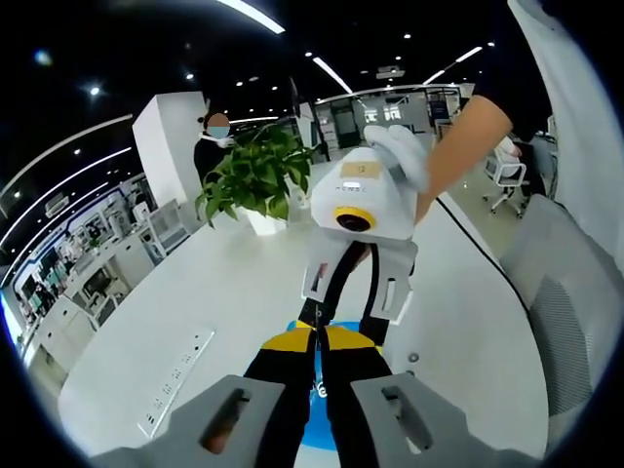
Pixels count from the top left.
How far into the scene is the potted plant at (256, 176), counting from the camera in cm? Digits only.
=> 50.2
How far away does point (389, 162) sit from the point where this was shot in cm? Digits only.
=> 11.8
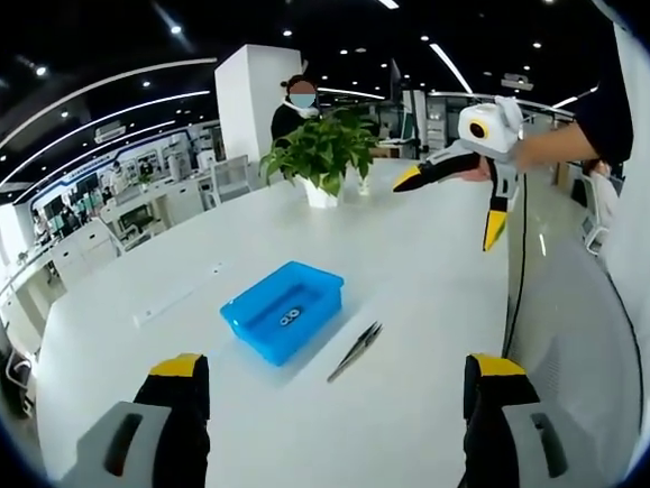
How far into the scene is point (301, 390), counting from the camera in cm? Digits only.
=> 24.9
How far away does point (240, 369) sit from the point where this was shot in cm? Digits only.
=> 28.3
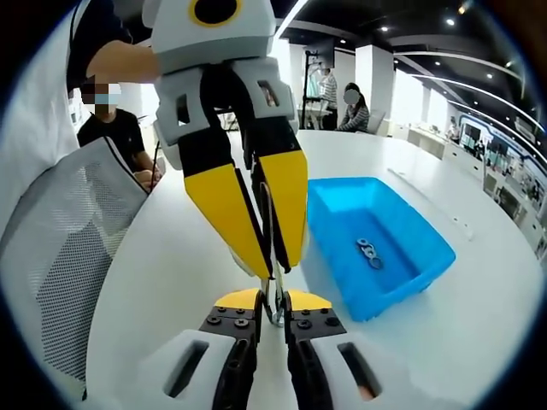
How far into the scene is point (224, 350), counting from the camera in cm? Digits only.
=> 4.6
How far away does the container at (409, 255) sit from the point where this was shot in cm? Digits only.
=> 16.8
